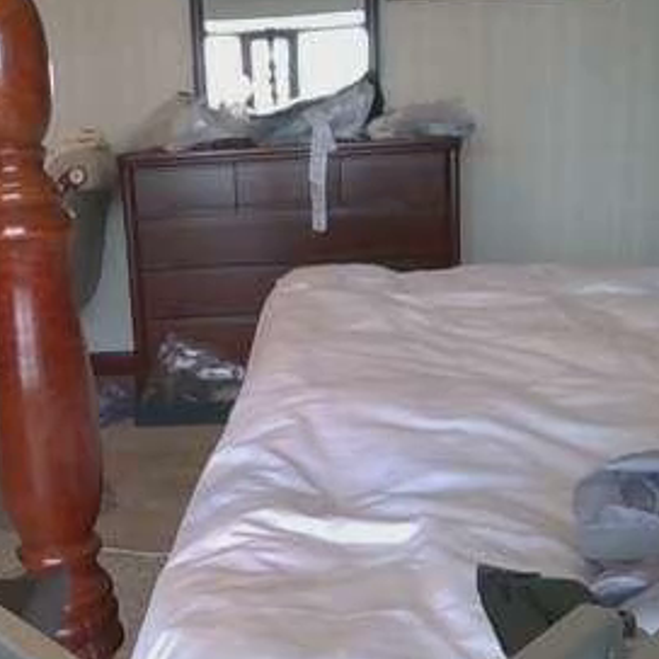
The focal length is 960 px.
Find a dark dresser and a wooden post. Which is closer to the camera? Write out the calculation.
Dark dresser: at (219, 221), depth ≈ 335.1 cm
Wooden post: at (39, 374), depth ≈ 82.3 cm
Depths: 82.3 < 335.1
Closer to the camera: wooden post
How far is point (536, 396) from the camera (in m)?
0.929
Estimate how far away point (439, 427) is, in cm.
83.7
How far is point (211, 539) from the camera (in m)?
0.661
